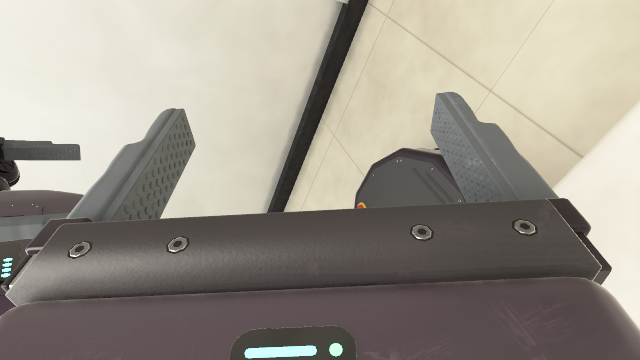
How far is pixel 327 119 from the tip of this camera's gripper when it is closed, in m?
1.70

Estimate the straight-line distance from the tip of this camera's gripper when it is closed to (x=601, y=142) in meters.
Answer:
0.18

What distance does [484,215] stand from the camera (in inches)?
2.95

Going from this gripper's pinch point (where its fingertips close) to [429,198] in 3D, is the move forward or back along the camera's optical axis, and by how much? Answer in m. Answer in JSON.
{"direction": "forward", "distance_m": 0.795}

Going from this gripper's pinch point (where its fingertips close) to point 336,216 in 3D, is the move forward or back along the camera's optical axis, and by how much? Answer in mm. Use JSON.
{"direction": "back", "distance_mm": 84}

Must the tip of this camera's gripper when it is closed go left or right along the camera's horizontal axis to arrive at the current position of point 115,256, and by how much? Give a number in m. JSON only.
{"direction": "left", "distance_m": 0.037}

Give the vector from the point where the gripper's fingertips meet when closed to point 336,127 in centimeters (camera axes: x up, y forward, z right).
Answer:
(23.6, 160.9, 8.7)

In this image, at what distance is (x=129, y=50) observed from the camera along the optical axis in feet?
4.38

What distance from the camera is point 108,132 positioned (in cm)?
151.8

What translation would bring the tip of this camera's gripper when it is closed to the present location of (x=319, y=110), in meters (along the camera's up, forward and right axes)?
(0.337, 1.684, 0.002)

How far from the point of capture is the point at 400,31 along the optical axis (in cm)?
138.2

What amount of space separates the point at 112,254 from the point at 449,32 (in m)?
1.32

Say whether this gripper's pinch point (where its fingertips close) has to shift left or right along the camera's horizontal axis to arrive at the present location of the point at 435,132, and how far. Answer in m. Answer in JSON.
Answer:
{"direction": "right", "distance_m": 0.055}

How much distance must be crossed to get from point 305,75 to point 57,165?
1176 millimetres

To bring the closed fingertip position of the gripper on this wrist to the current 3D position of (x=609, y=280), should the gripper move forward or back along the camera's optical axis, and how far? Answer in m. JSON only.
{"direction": "forward", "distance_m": 0.051}

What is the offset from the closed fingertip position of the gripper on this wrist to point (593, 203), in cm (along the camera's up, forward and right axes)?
(-4.2, 5.6, 17.4)

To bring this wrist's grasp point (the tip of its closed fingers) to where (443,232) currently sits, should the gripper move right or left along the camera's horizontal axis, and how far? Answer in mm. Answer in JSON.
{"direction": "right", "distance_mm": 29}

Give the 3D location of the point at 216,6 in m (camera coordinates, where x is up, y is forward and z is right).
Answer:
(0.669, 1.358, -0.399)

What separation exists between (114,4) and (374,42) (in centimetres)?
98.9

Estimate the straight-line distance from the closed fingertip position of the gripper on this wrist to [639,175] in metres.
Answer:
0.19
